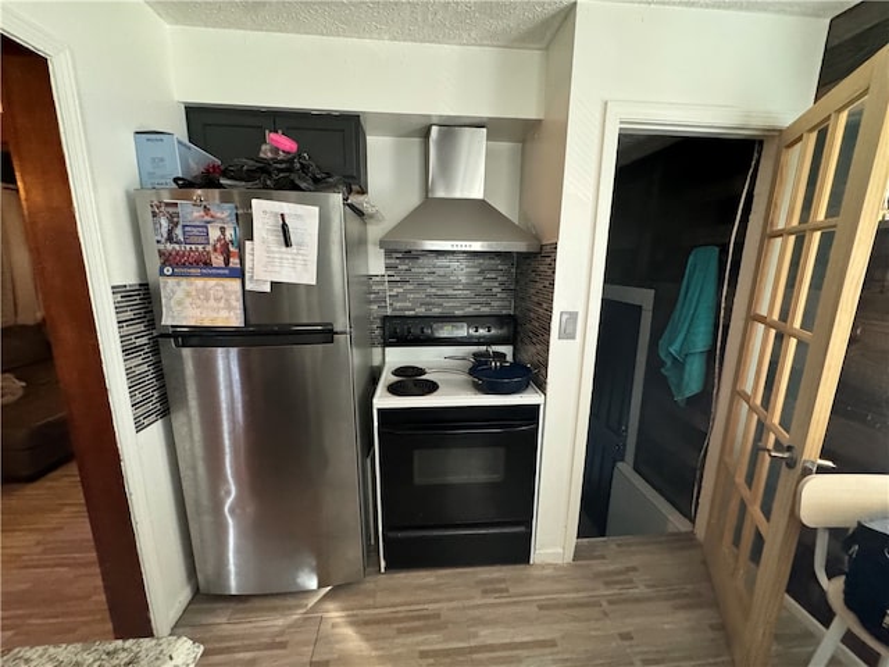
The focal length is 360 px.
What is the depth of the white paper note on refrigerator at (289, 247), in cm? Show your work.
Endpoints: (284, 201), (285, 283)
Real size ≈ 29.8 cm
Size in the image = √((285 − 284)² + (283 − 201)²) = 82 px
Distance from the camera = focal length × real size ÷ size in the image = 360 × 29.8 ÷ 82 = 130.8 cm
